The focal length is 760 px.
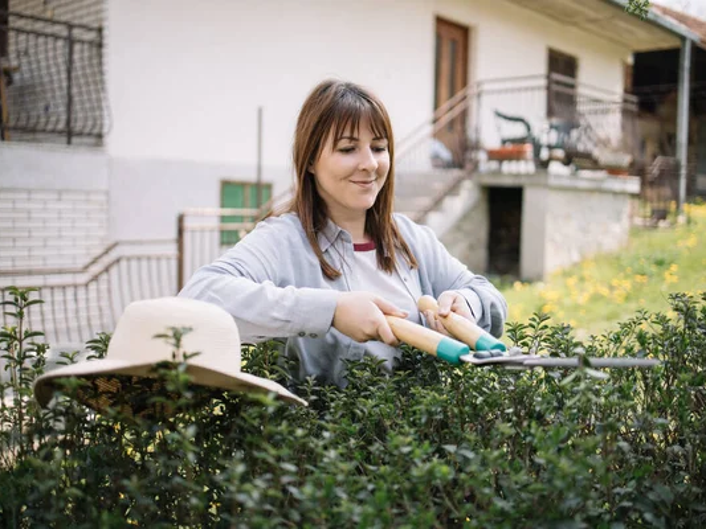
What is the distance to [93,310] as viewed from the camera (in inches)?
331

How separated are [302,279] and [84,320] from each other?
6543 millimetres

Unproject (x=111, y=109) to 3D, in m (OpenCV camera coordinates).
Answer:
(-2.69, -1.73, 8.53)

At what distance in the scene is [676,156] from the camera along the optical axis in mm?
15609

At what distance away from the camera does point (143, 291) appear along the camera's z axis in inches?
352

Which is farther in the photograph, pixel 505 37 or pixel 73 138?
pixel 505 37

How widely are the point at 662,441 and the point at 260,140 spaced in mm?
8454

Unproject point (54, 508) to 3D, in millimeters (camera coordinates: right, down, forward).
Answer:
(-622, 510, 1599)

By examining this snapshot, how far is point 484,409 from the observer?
6.61 ft

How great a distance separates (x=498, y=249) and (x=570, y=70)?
6072 millimetres

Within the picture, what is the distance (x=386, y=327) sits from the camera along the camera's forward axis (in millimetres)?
2066

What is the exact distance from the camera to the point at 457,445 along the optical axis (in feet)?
6.42

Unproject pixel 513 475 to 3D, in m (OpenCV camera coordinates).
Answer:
(0.33, 0.44, 1.57)

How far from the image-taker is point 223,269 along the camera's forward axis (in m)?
2.25

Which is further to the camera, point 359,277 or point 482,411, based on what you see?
point 359,277

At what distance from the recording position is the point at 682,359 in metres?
2.45

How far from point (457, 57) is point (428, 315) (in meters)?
12.1

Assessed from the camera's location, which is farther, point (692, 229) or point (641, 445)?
point (692, 229)

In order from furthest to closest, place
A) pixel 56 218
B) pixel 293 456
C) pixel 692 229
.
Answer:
pixel 692 229 → pixel 56 218 → pixel 293 456

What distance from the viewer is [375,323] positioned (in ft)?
6.84

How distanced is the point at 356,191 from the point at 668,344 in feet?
3.78

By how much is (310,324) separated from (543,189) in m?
9.30

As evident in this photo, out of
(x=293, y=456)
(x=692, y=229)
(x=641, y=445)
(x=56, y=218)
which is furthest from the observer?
(x=692, y=229)
